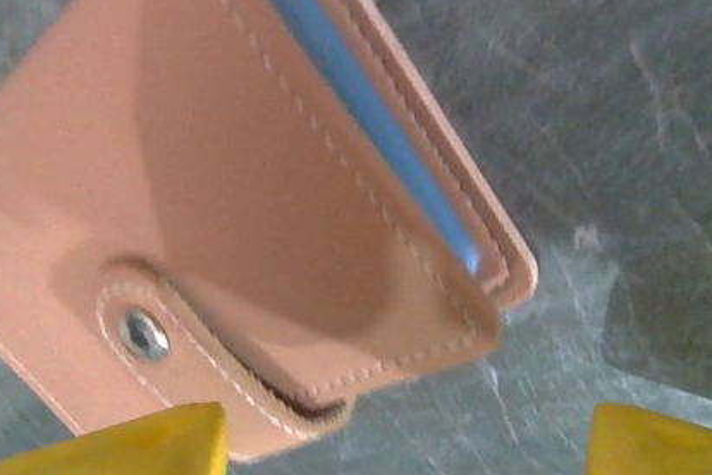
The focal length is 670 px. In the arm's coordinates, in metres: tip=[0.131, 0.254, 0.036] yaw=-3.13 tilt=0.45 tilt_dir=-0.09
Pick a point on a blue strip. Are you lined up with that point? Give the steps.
Blue strip: pixel (365, 104)
Going straight down, the gripper lands at: (467, 347)
Offset right in the image ~ -0.014 m
Offset up in the image ~ 0.042 m
Image right, in the arm's axes = (cos(yaw), sin(yaw)) = (cos(-3.13), sin(-3.13)) = (-1.000, -0.012)
Image up, in the arm's axes = (-sin(yaw), cos(yaw)) = (0.012, -1.000)
Move = offset right * image right + offset up * image up = -0.014 * (-1.000, -0.012) + 0.042 * (0.012, -1.000) = (0.015, -0.042) m
Target = tip + move = (0.131, 0.254) + (0.015, -0.042) = (0.146, 0.212) m
Distance to move = sqrt(0.015**2 + (-0.042)**2) = 0.045 m
Lined up (within 0.02 m)? 0.045 >= 0.02, so no
